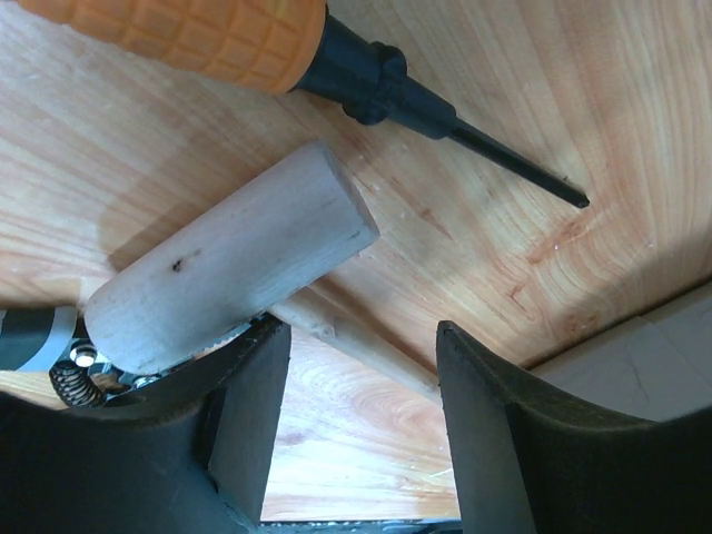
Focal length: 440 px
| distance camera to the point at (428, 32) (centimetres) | 9.7 |
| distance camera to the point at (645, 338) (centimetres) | 23.5 |
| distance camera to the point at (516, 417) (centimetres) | 7.0 |
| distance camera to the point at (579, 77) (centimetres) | 11.8 |
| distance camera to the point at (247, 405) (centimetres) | 10.0 |
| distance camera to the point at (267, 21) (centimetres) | 6.6 |
